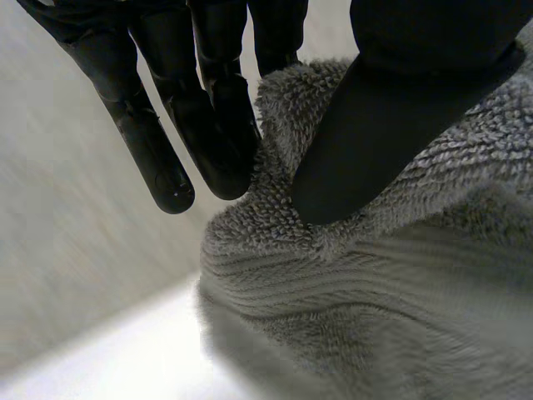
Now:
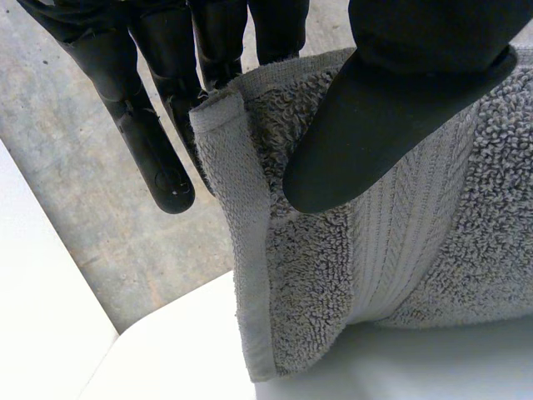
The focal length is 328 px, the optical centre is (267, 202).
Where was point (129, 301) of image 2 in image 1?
out of view
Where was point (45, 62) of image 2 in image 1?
out of view
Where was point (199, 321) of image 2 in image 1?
out of view
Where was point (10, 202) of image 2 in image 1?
out of view
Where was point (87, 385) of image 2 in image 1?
out of view
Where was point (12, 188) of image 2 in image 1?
out of view
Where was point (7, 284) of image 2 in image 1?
out of view
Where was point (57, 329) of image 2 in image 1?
out of view
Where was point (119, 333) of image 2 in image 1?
out of view
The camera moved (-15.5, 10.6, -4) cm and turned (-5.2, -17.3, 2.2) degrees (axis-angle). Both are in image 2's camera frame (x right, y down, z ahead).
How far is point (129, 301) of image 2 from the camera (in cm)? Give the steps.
Same point in image 1: out of view, so can't triangulate
Estimated depth ≈ 59.3 cm
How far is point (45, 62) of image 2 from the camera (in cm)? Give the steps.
Same point in image 1: out of view, so can't triangulate
Estimated depth ≈ 54.4 cm
